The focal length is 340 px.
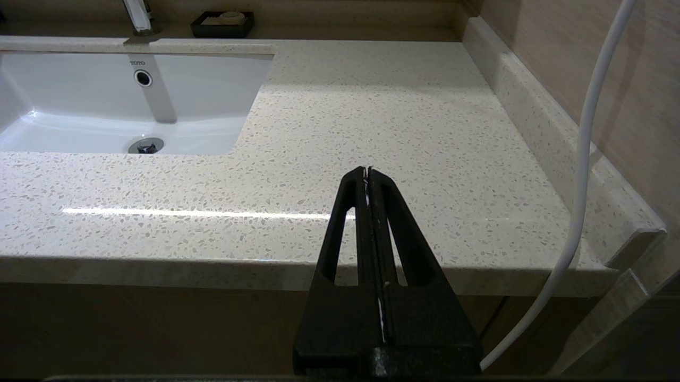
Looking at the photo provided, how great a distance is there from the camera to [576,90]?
0.295 metres

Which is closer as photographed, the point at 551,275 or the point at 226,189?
the point at 551,275

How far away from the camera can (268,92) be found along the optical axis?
0.402 metres

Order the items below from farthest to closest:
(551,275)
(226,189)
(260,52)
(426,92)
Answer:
(260,52) → (426,92) → (226,189) → (551,275)

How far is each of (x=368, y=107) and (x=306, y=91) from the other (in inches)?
3.14

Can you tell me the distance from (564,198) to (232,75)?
18.51 inches

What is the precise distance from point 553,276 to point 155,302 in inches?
12.00

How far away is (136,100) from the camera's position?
0.561m

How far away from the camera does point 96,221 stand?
0.853 ft

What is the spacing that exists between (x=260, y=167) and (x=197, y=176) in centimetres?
5.3

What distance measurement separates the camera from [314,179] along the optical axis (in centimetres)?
29.0

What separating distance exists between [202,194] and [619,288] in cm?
32.1

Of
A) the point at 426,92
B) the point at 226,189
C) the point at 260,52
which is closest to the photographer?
the point at 226,189

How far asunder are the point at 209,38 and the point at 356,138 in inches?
14.16

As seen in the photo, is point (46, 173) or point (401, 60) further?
point (401, 60)

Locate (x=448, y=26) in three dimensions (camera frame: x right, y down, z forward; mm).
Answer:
(172, -268, 547)

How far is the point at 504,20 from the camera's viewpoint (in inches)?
16.61

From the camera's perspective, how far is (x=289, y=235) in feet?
0.805

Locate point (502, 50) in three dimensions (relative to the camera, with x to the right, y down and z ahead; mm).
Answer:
(190, -169, 403)

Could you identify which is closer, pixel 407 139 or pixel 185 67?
pixel 407 139

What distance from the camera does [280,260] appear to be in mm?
231

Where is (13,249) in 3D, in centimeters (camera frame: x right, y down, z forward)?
(-23.6, 4.1, 24.3)

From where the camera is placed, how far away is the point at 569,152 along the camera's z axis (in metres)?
0.273
